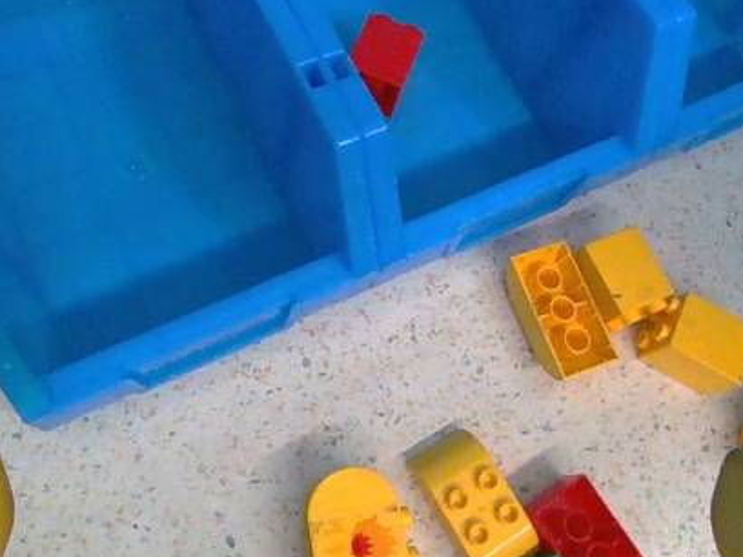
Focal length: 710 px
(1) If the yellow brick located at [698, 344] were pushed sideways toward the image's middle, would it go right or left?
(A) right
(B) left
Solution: (B) left
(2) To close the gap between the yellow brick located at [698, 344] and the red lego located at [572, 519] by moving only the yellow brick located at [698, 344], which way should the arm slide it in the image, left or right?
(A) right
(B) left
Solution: (B) left
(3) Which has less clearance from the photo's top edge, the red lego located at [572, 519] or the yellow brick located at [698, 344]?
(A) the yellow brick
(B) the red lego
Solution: (A) the yellow brick
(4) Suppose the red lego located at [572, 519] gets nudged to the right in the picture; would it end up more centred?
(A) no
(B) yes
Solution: (A) no
